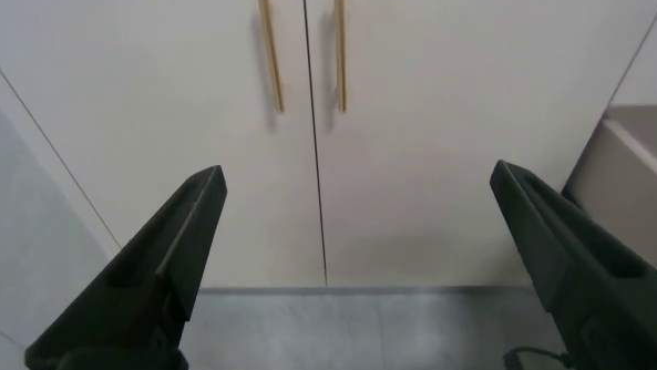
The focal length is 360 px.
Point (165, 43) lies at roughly 41.8 centimeters from the camera.
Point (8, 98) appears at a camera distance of 46.8 centimeters.
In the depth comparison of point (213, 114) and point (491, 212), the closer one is point (213, 114).
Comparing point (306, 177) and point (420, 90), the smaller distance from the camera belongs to point (420, 90).
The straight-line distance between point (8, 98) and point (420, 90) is 53.1 centimeters.
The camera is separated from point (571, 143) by 51.4 centimeters.
